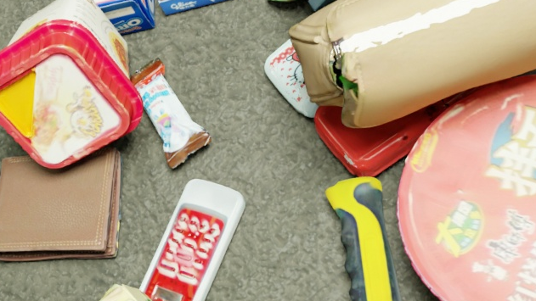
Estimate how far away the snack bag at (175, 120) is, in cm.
69.5
